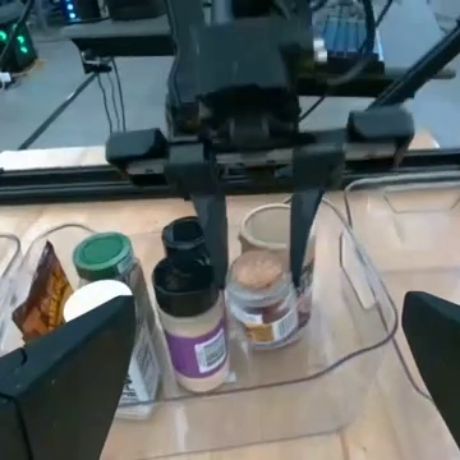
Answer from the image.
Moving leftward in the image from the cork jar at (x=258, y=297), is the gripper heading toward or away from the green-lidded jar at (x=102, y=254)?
toward
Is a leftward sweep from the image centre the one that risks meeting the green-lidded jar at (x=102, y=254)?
yes
